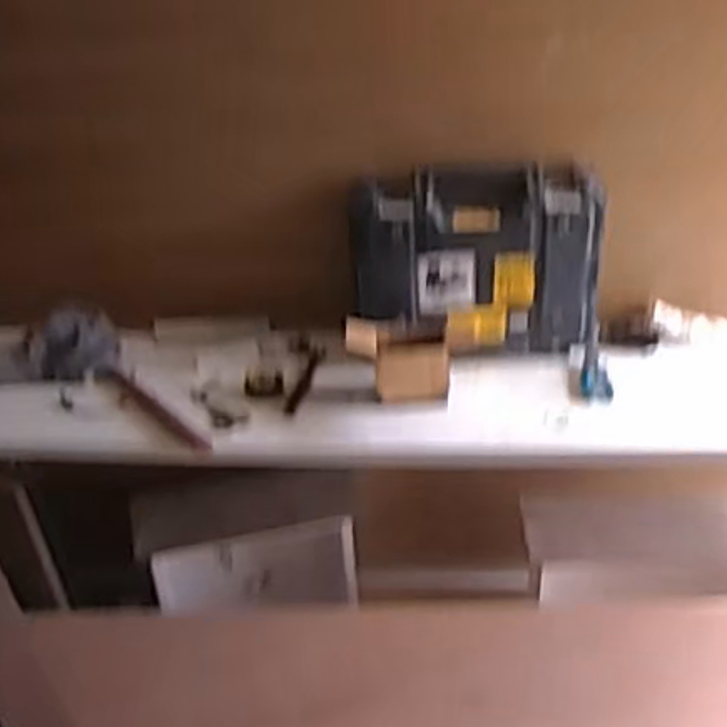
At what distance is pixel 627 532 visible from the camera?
77.23 inches

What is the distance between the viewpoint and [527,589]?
1972mm

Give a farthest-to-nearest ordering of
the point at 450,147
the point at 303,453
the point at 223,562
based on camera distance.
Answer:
1. the point at 223,562
2. the point at 450,147
3. the point at 303,453

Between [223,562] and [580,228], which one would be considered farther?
[223,562]

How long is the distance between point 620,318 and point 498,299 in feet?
0.93

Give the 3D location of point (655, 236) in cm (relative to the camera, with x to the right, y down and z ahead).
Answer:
(53.5, -22.8, 191.9)

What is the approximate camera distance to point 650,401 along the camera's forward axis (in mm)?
1773

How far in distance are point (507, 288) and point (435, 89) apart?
361mm

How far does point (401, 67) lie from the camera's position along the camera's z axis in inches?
72.05

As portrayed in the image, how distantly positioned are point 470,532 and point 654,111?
0.84 m

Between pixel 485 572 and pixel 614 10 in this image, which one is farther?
pixel 485 572

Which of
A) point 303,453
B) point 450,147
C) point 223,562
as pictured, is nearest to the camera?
point 303,453

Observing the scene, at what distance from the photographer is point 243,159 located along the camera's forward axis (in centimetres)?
196.4

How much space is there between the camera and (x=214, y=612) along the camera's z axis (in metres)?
2.18

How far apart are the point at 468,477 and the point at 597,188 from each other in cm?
58.5

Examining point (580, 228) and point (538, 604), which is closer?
point (580, 228)

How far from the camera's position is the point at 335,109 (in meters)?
1.90

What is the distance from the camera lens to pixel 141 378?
1.91 metres

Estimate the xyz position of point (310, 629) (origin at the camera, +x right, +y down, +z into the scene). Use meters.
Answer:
(-0.114, 0.563, 2.118)

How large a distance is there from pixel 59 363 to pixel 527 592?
997 millimetres

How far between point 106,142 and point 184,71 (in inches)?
8.23

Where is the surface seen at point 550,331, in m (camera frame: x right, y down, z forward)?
(0.336, -0.054, 1.862)

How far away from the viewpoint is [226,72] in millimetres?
1909
